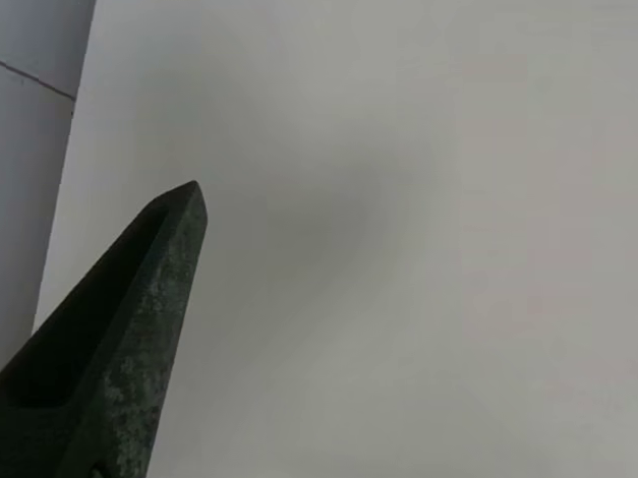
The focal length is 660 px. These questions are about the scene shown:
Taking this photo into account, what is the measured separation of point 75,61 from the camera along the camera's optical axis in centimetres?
41.2

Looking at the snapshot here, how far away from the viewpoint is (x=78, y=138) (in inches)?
14.14

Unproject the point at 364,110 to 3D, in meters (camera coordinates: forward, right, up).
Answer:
(0.318, 0.023, 0.063)

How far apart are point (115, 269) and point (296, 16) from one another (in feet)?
0.86

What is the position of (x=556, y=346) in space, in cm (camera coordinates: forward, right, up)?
(28.0, 10.5, -4.7)

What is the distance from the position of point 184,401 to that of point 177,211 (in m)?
0.23

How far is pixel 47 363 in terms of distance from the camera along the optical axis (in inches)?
3.41

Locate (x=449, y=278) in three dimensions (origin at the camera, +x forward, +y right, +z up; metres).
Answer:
(0.297, 0.060, -0.018)

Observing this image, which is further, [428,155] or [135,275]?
[428,155]

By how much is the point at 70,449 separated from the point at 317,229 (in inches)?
9.74

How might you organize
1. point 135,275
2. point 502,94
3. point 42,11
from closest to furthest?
point 135,275 → point 502,94 → point 42,11

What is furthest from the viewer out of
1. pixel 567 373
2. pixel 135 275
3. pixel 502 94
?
pixel 502 94

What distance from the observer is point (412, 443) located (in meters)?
0.29

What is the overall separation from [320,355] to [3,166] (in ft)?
0.67

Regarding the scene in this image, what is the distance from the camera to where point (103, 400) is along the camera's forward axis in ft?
0.27

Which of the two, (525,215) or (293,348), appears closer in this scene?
(525,215)

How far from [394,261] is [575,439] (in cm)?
11.2

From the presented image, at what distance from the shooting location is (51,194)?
16.20 inches

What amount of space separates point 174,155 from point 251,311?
0.09 meters

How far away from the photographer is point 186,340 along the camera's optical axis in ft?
1.08

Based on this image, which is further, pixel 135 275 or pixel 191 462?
pixel 191 462

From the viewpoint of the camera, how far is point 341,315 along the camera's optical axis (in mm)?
309

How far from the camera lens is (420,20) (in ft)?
1.04
